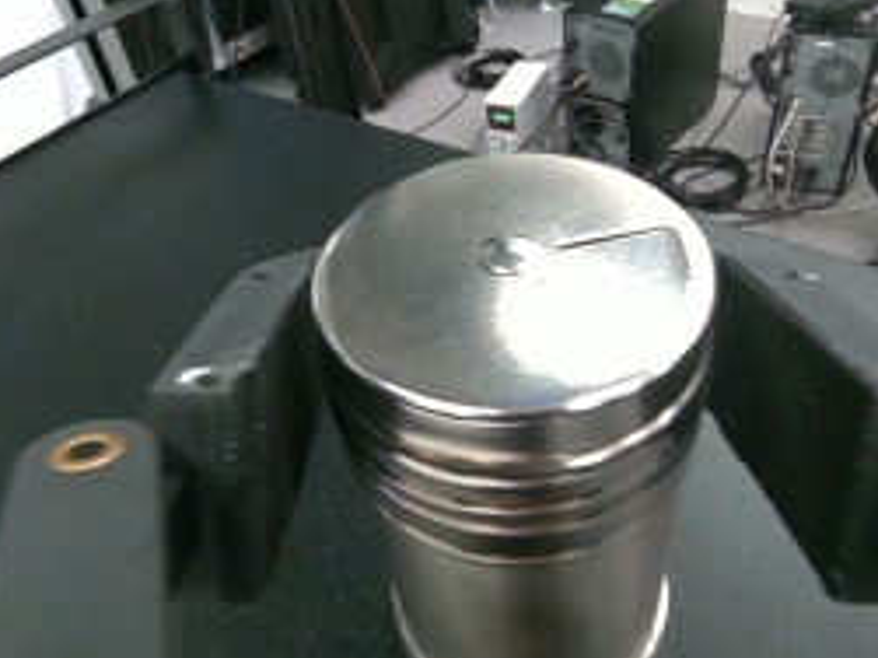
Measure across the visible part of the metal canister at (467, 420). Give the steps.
Actual span: about 3.4 cm
Opposite edges: (337, 420), (697, 420)
Span in pixels = 697 - 337 = 360 px
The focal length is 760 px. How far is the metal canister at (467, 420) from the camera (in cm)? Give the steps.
Depth = focal length * actual span / span in pixels = 760 * 3.4 / 360 = 7.2 cm
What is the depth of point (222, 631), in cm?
13.2
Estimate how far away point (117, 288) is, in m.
0.21
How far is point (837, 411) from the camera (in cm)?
7.1
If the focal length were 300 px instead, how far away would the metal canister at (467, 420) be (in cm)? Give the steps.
Depth = focal length * actual span / span in pixels = 300 * 3.4 / 360 = 2.8 cm
